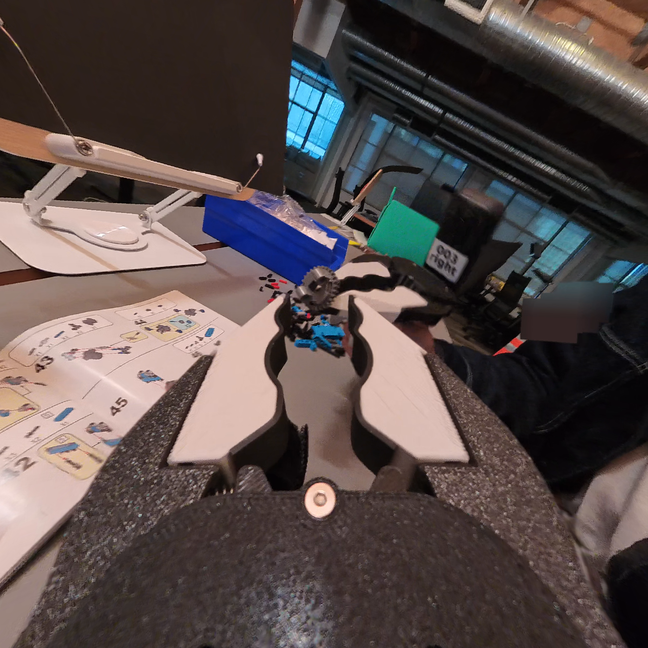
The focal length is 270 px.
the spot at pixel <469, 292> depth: 4.280 meters
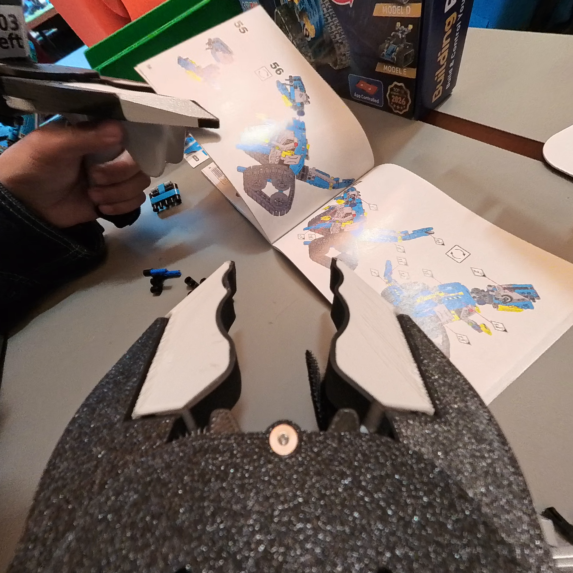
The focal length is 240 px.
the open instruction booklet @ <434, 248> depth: 0.175 meters
